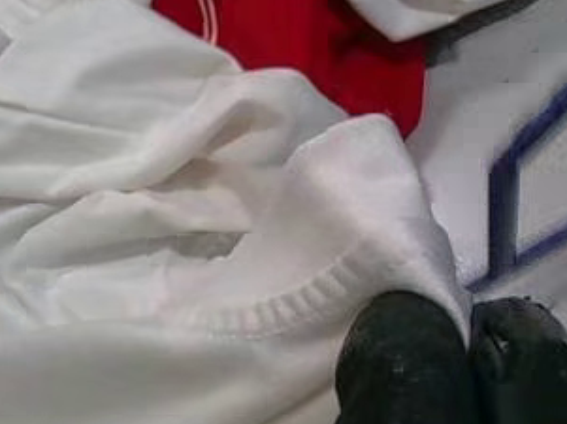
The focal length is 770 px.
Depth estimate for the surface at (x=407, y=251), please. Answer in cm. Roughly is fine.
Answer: Its depth is about 9 centimeters.
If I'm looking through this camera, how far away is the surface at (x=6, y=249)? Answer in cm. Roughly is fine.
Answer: That's 27 centimeters.
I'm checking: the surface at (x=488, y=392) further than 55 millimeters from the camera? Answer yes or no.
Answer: Yes.
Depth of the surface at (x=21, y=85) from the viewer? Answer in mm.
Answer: About 265 millimeters from the camera.
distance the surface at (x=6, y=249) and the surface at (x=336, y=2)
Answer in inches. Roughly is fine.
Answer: It's about 6 inches.
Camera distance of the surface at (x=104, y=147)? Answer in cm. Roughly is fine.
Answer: 26 centimeters or so.
